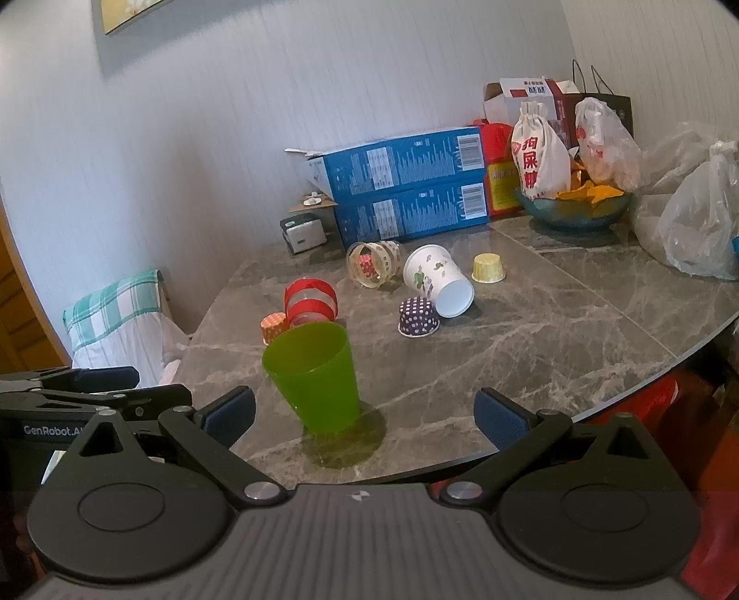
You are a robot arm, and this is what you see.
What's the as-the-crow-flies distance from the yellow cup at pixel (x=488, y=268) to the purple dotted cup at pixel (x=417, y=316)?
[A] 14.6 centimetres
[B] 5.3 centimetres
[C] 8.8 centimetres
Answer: [A]
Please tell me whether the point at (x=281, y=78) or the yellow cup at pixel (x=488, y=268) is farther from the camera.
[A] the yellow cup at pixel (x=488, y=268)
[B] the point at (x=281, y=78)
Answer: [B]
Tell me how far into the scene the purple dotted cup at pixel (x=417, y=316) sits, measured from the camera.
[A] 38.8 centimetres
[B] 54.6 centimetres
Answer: [A]
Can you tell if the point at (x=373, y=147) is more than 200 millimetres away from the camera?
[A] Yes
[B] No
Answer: [A]
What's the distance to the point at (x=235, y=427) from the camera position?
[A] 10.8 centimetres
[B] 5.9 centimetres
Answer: [A]
